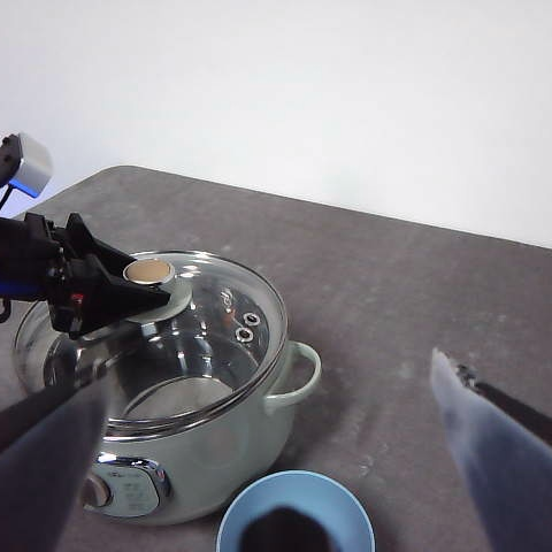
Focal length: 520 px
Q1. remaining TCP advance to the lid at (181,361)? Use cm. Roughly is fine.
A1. 37 cm

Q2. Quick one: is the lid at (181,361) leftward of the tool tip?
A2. yes

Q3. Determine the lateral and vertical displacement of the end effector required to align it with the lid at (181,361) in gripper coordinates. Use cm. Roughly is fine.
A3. left: 10 cm / down: 22 cm

